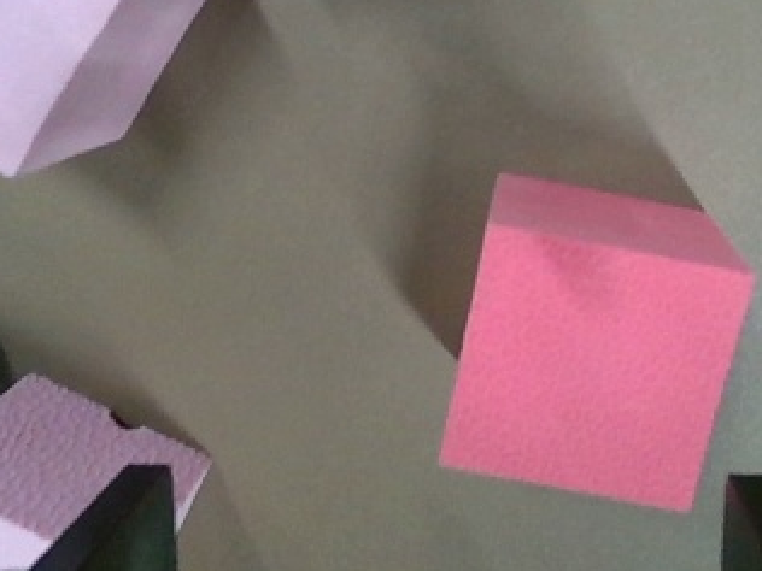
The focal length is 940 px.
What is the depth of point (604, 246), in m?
0.205
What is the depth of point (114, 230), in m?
0.267
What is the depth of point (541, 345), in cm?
21.0
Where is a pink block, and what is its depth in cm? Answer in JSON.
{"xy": [611, 297], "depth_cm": 20.7}
